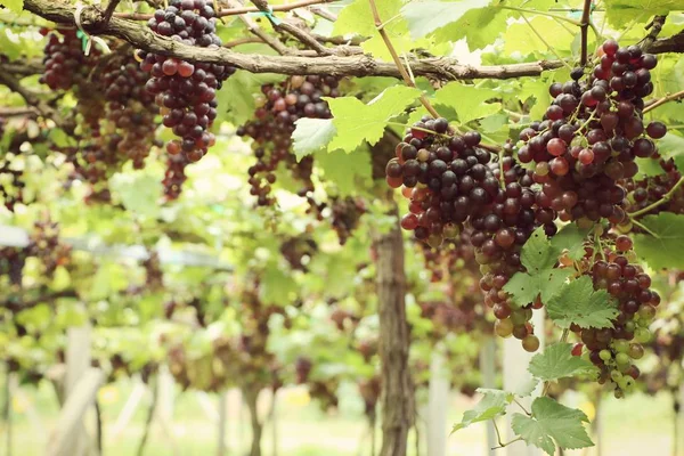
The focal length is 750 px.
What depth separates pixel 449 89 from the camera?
1.26 meters

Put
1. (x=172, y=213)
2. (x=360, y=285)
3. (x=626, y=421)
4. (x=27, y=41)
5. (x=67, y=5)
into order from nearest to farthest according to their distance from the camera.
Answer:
(x=67, y=5) < (x=27, y=41) < (x=172, y=213) < (x=360, y=285) < (x=626, y=421)

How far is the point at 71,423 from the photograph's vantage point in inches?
162

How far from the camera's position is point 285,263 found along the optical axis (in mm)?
4977

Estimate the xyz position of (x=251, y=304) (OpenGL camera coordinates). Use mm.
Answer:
(-698, -593, -5770)

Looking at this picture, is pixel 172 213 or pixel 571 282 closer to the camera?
pixel 571 282

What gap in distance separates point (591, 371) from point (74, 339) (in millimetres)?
6181

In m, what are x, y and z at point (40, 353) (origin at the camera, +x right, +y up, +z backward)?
(-3.85, -1.61, -9.55)

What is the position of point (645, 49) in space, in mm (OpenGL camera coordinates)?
(488, 286, -1202)

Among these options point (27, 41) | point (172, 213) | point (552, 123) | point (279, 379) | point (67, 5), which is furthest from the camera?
point (279, 379)

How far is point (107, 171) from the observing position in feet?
7.99

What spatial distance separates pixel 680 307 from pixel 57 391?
7067 mm

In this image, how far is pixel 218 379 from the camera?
936cm

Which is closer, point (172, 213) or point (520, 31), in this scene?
point (520, 31)

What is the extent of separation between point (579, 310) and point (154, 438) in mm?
21520

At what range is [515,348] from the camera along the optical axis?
261 centimetres

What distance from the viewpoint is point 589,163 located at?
1065 millimetres

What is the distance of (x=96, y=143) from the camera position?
7.66 feet

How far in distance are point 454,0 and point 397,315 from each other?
2.34 meters

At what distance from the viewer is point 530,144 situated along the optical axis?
3.78 ft

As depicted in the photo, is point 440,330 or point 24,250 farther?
point 440,330

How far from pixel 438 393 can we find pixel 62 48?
4.96 m

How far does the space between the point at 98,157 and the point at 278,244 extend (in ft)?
6.55
